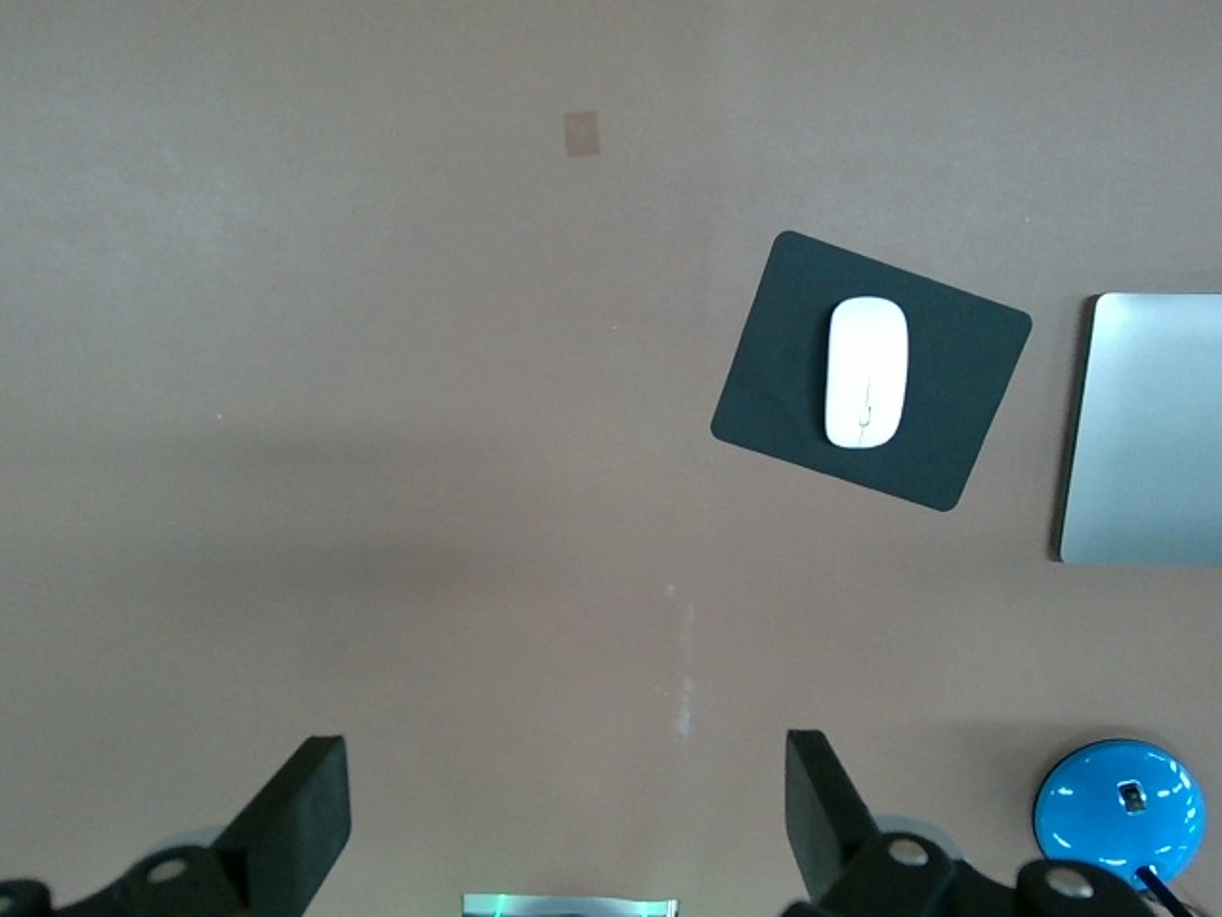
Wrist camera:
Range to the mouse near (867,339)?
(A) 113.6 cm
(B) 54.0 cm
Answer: B
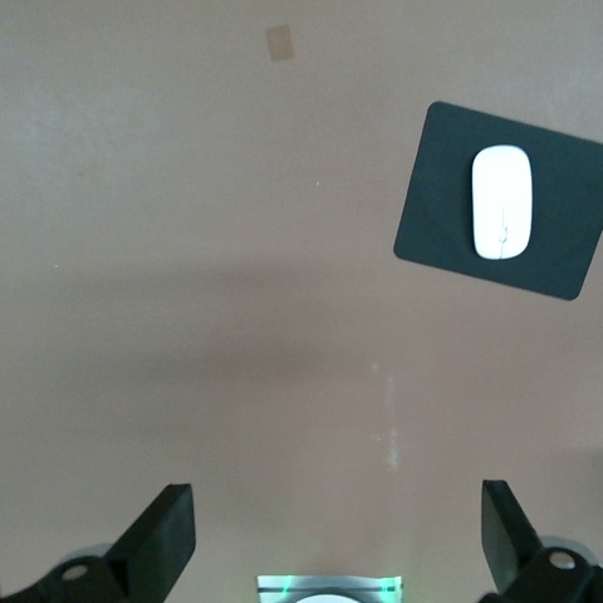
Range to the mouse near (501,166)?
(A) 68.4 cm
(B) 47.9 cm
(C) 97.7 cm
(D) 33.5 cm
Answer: B
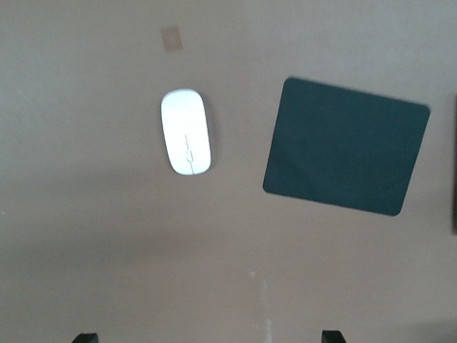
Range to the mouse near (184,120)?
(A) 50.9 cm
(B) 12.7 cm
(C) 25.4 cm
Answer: A
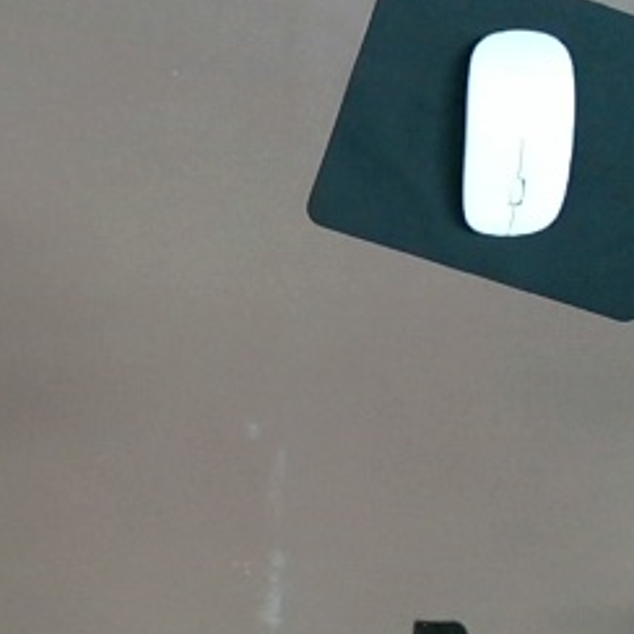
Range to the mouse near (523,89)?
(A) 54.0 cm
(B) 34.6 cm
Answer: A
